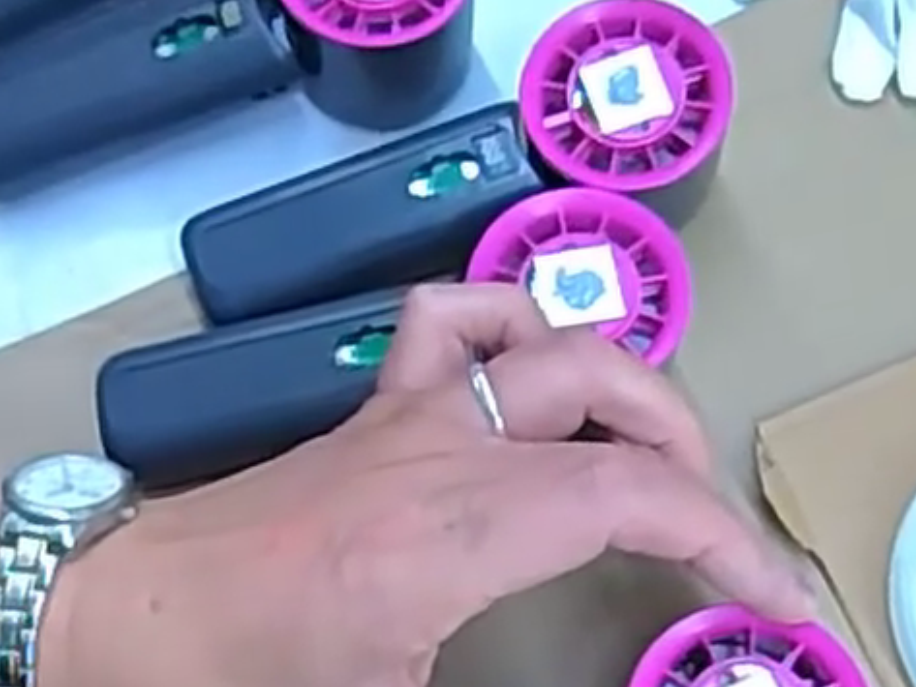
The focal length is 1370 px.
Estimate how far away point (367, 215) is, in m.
0.359
